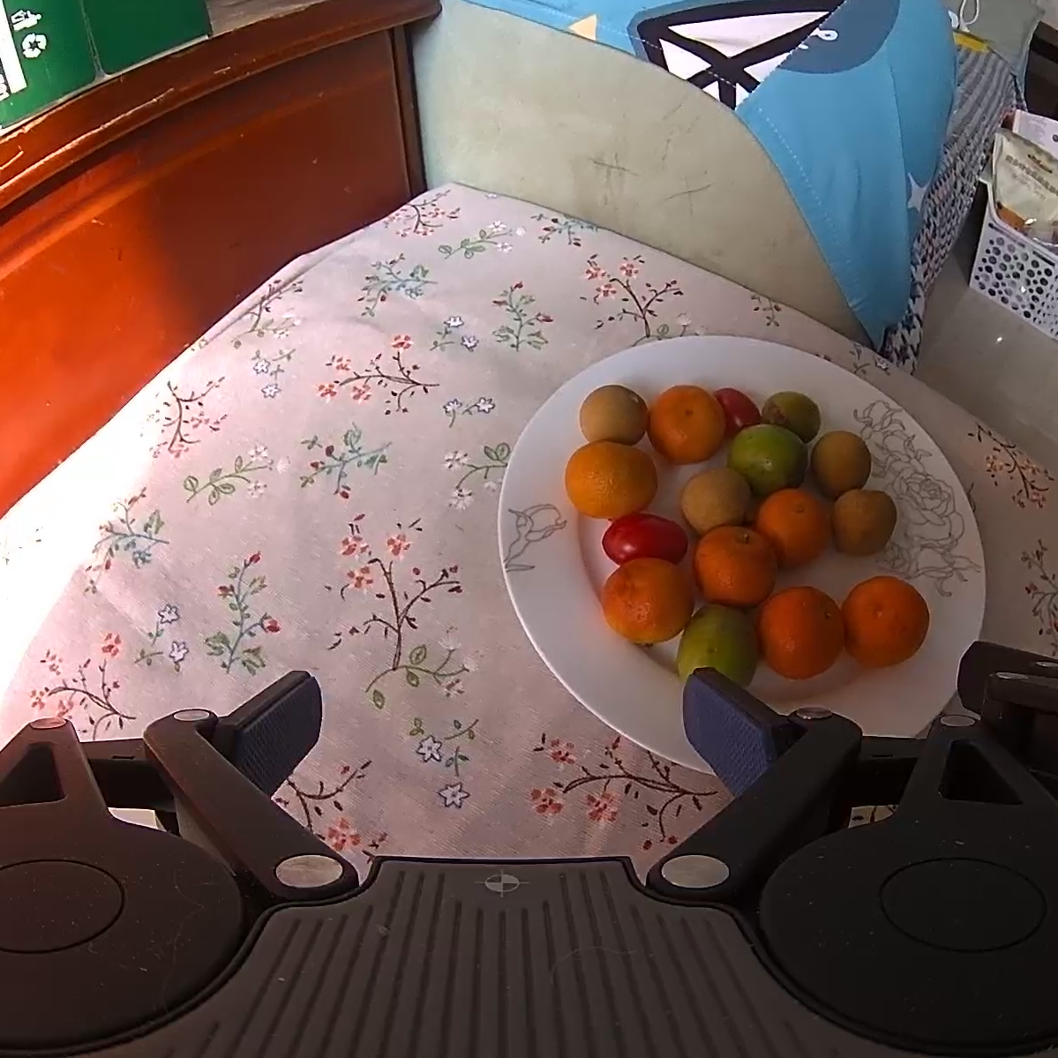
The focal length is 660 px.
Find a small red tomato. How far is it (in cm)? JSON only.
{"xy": [642, 534], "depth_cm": 23.3}
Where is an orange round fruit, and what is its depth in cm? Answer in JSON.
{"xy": [882, 613], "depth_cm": 19.8}
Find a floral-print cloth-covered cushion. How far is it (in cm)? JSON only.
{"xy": [304, 478], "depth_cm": 28.6}
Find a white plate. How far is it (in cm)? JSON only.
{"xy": [554, 562], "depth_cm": 24.1}
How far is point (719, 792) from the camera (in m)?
0.20
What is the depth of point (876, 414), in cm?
26.9
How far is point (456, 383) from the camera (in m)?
0.31
